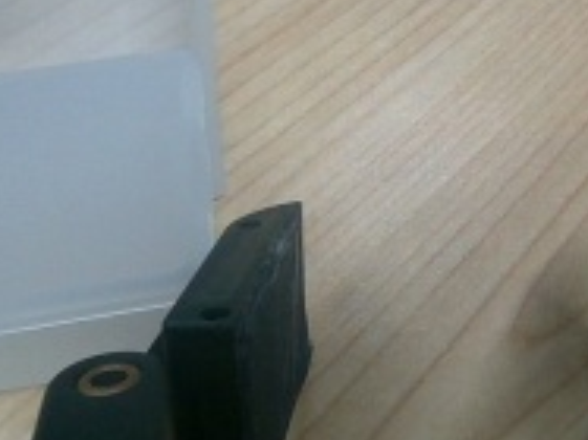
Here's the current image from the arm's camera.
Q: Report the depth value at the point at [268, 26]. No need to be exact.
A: Relative to the camera, the point at [268, 26] sits at a depth of 0.15 m.
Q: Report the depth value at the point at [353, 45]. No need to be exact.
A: Relative to the camera, the point at [353, 45] sits at a depth of 0.14 m.
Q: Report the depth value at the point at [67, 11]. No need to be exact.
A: Relative to the camera, the point at [67, 11] sits at a depth of 0.16 m.
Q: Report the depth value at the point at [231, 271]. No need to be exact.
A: Relative to the camera, the point at [231, 271] sits at a depth of 0.08 m.
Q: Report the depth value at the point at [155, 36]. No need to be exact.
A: Relative to the camera, the point at [155, 36] sits at a depth of 0.15 m.
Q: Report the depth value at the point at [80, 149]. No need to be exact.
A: Relative to the camera, the point at [80, 149] sits at a depth of 0.10 m.
